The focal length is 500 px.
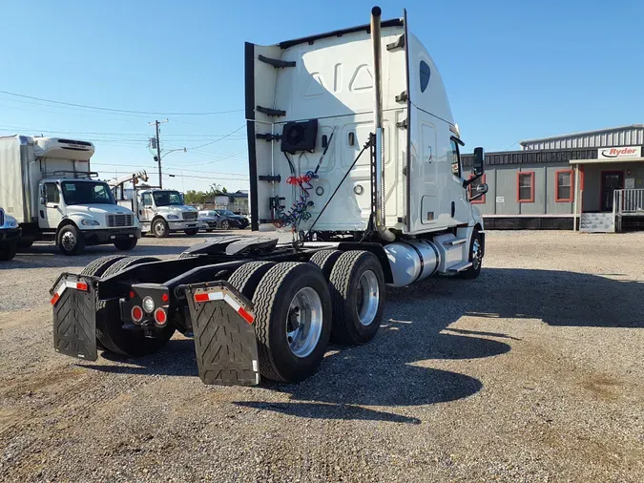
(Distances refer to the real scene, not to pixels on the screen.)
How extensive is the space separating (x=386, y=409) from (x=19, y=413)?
2704 millimetres

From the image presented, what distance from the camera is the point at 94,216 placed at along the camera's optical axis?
16.1m

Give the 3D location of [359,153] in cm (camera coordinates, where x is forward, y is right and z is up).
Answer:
(698, 52, 124)

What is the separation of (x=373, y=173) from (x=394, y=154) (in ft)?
1.48

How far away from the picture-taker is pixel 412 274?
698 cm

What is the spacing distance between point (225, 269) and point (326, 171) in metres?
3.09

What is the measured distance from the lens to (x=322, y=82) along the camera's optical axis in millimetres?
7223

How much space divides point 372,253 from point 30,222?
1434 cm

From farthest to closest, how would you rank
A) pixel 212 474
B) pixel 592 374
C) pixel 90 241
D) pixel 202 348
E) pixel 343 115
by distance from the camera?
1. pixel 90 241
2. pixel 343 115
3. pixel 592 374
4. pixel 202 348
5. pixel 212 474

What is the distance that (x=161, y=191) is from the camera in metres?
25.8

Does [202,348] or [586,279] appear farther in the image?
[586,279]

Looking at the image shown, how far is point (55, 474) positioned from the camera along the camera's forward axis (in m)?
2.81

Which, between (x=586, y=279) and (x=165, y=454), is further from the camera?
(x=586, y=279)

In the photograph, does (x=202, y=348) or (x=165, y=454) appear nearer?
(x=165, y=454)

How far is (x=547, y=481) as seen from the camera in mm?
2711

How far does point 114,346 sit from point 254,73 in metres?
4.21

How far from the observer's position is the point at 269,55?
7.24 metres

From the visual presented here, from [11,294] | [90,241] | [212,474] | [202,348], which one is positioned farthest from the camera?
[90,241]

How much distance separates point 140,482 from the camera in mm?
2721

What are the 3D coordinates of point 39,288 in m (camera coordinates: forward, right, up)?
(9.46, -5.36, -0.90)

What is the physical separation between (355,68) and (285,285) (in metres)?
4.16

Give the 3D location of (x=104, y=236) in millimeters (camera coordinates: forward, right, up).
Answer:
(16156, -7050, 170)

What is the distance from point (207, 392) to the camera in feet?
13.3
